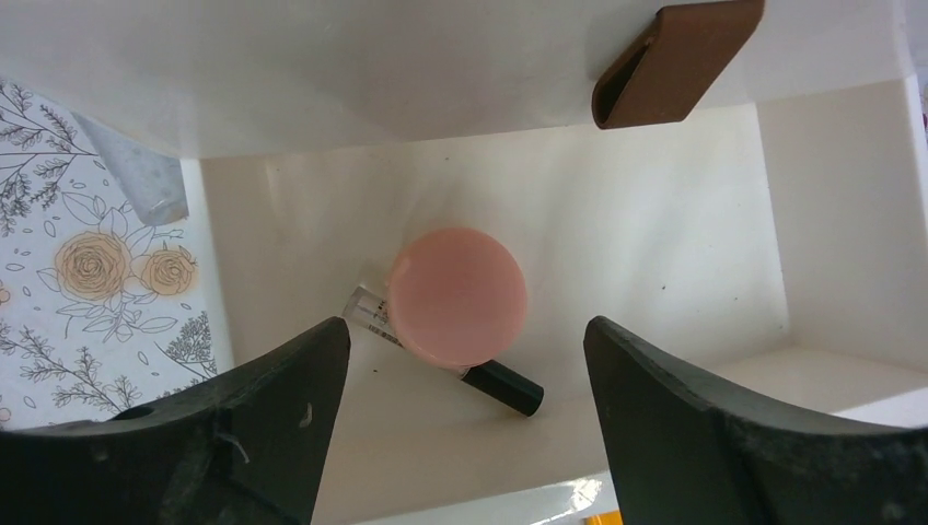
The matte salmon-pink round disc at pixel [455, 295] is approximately 5 centimetres in width.
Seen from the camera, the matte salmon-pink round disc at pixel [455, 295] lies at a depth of 18 centimetres.
